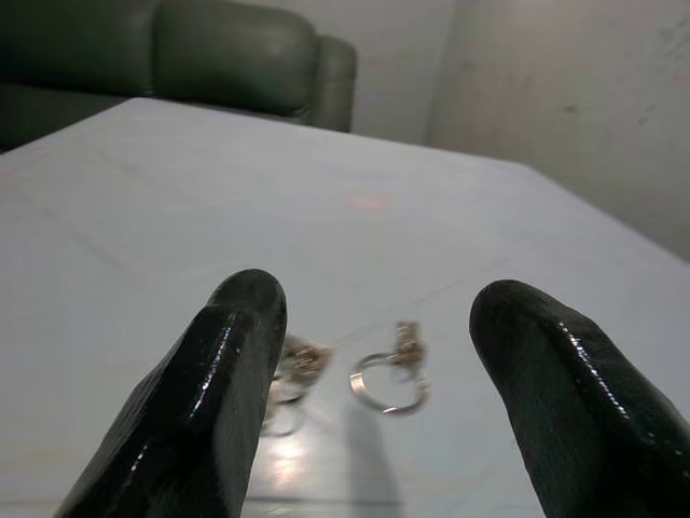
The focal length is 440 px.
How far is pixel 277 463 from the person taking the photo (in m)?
0.190

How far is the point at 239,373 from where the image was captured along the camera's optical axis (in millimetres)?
67

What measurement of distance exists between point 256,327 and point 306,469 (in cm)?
13.7

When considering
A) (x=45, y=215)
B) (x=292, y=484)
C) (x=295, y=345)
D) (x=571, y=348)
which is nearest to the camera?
(x=571, y=348)

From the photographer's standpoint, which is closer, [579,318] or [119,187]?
[579,318]

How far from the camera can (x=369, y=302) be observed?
1.034 ft

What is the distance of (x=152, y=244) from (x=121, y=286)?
0.198ft

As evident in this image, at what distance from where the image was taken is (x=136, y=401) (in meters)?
0.061

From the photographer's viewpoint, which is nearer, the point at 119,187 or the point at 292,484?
the point at 292,484

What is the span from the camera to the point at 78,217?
350mm

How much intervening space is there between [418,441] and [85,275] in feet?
0.757

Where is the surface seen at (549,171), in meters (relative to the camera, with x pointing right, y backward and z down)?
(0.436, -0.944, -0.187)

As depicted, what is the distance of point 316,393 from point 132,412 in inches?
6.96

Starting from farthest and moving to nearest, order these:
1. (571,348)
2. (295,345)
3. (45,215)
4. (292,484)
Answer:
(45,215) → (295,345) → (292,484) → (571,348)

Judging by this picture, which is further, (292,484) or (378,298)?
(378,298)

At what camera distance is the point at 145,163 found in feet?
1.610

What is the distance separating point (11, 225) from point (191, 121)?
59.2 centimetres

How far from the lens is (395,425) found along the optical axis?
22.0cm

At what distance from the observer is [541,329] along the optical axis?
0.075 metres

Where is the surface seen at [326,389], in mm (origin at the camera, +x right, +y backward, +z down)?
(-12, -233, 70)

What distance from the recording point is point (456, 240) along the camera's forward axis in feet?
1.482

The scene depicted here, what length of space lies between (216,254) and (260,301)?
0.264 meters

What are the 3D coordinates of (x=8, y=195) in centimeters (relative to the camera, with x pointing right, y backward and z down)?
(-28.0, -35.9, -5.1)
